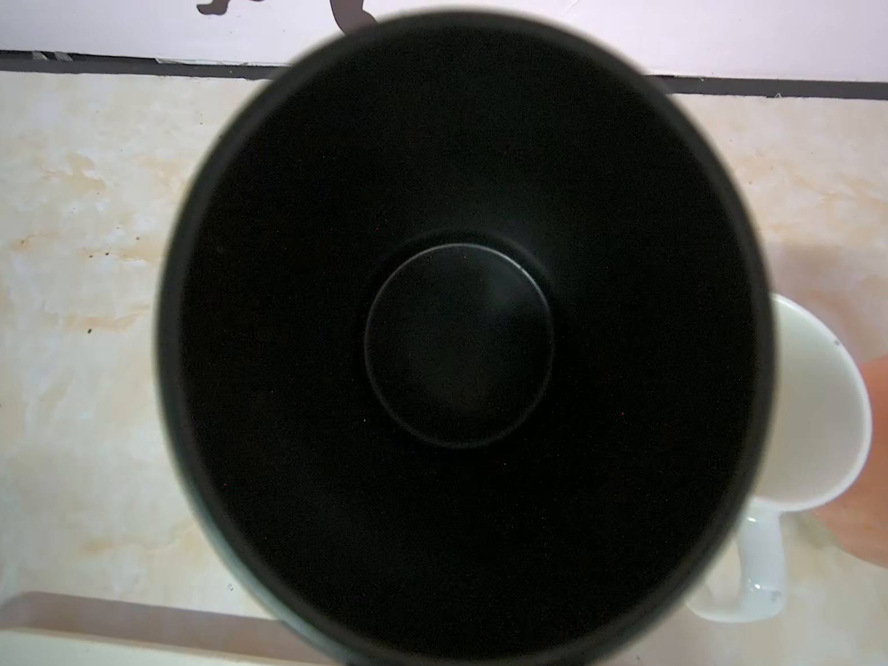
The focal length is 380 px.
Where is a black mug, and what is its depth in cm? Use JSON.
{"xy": [468, 353], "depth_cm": 14.0}
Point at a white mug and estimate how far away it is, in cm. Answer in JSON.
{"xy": [818, 432], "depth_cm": 15.3}
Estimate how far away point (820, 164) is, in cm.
28.3
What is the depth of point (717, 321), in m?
0.06
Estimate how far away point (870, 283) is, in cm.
25.1
